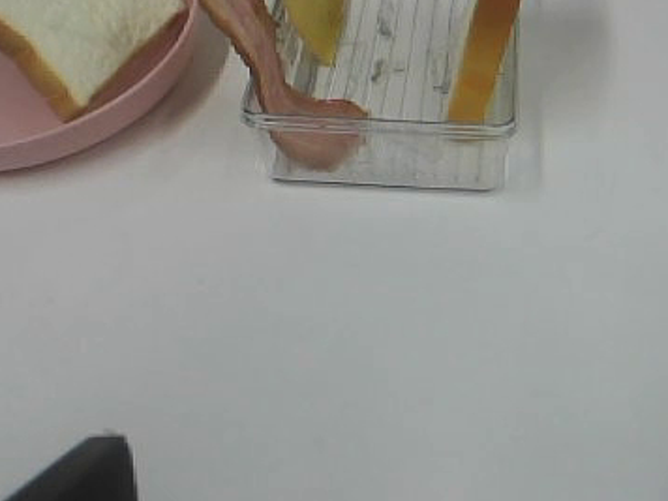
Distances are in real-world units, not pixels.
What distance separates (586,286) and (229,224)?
0.580 ft

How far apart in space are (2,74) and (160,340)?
0.212m

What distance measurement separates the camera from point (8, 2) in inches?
19.12

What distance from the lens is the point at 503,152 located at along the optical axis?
1.484 ft

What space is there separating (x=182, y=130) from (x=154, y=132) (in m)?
0.015

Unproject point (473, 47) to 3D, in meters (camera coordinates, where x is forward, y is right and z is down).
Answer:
(0.447, 0.067, -0.098)

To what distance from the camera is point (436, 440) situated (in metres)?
0.385

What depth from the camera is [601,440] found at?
378 mm

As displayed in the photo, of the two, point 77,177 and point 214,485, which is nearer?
point 214,485

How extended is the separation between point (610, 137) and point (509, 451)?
0.195 meters

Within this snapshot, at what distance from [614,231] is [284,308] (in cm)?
16.4

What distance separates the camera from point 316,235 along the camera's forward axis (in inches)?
18.21

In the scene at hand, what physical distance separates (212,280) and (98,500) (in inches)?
13.52

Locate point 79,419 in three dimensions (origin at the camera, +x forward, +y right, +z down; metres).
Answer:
(0.408, -0.106, 0.071)

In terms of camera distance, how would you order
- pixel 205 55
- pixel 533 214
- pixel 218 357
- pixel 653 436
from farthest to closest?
pixel 205 55
pixel 533 214
pixel 218 357
pixel 653 436

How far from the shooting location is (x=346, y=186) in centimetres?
48.1

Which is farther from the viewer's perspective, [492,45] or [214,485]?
[492,45]

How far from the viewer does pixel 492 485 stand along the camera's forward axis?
37.0 centimetres

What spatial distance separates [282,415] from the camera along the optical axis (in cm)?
40.0

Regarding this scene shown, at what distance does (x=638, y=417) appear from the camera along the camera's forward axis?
38.3 cm

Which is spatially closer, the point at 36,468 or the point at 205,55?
the point at 36,468

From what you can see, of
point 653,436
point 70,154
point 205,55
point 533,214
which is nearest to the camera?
point 653,436

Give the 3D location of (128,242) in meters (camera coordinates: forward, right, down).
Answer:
(0.469, -0.099, -0.004)
